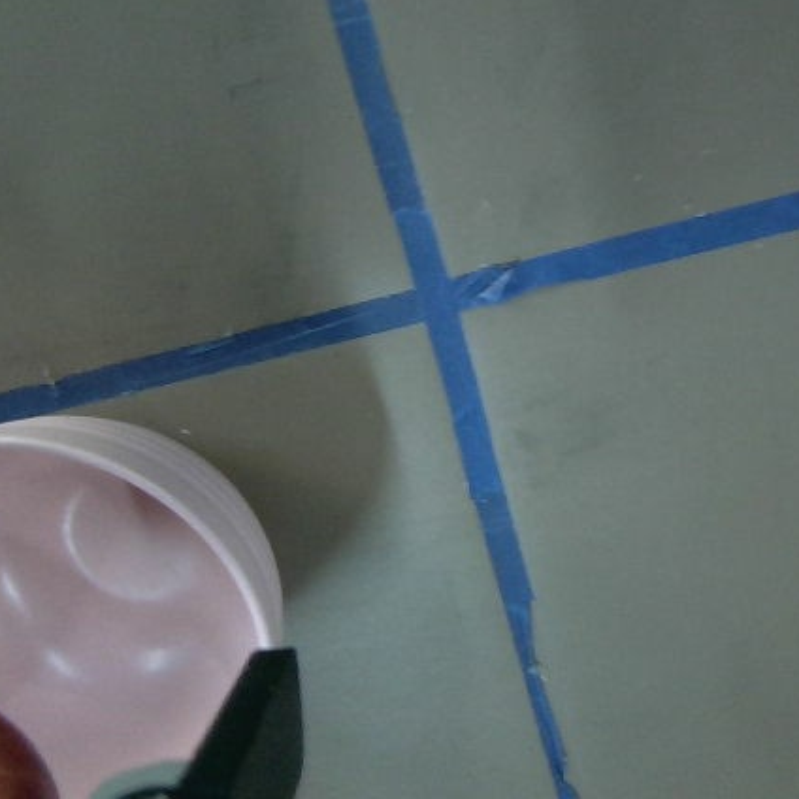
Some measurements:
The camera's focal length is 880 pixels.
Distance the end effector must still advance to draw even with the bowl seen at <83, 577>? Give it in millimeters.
117 mm in the pointing direction.

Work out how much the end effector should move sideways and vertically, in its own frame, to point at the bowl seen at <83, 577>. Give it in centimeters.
Move the gripper 14.5 cm left and 2.8 cm down.

